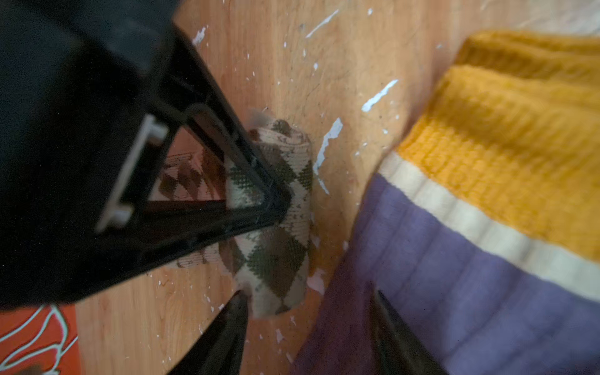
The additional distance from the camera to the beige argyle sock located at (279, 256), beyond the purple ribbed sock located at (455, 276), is 0.02 m.
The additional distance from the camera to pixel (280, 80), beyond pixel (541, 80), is 0.07 m.
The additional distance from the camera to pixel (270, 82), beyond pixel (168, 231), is 0.07 m.
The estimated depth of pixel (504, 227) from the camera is 0.08 m.
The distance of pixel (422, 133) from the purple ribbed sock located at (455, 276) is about 0.05 m.
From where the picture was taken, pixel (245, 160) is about 0.08 m away.
